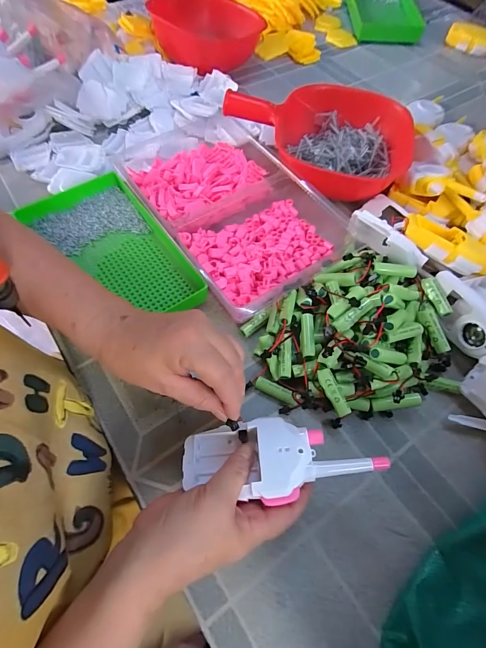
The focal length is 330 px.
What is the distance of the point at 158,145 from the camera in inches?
20.46

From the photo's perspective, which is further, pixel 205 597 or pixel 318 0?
pixel 318 0

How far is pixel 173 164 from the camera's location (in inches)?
19.37

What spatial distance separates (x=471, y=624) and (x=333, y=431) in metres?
0.187

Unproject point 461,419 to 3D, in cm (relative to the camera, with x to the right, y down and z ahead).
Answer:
(23.7, 10.3, 35.7)

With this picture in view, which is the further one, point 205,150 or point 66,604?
point 205,150

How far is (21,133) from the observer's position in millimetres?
527

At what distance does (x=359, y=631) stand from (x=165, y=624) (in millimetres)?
236

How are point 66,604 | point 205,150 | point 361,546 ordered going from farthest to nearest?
1. point 205,150
2. point 361,546
3. point 66,604

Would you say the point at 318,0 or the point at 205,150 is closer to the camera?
the point at 205,150

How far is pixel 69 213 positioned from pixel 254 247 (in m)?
0.266

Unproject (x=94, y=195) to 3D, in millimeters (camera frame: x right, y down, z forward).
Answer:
(-213, -184, 472)

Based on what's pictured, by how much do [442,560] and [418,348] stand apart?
0.199 metres

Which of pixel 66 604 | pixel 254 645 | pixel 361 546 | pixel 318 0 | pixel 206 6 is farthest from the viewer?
pixel 318 0

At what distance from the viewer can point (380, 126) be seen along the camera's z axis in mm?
553

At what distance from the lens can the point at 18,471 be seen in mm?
214

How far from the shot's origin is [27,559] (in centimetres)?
19.8

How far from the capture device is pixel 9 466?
0.687 feet

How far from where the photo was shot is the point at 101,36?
24.80 inches

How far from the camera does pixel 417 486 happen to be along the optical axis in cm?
33.6

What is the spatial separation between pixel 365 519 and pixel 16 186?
65.0 cm

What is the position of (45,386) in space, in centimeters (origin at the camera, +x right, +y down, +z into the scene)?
(-16.9, 5.3, 28.2)

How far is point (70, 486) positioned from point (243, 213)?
407mm
